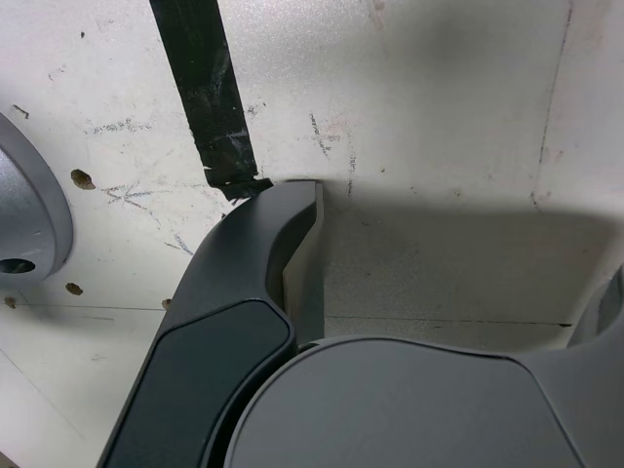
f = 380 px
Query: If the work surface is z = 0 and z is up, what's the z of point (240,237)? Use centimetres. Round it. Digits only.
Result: 5
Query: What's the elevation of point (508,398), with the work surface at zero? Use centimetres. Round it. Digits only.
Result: 8
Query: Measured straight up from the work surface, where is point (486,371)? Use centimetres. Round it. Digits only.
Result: 8
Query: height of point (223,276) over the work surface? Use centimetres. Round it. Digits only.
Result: 6
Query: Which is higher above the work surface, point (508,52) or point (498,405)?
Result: point (498,405)
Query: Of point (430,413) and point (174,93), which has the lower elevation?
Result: point (174,93)
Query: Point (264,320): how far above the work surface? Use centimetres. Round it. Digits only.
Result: 7
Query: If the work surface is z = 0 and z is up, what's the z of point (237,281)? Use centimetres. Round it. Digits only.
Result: 6
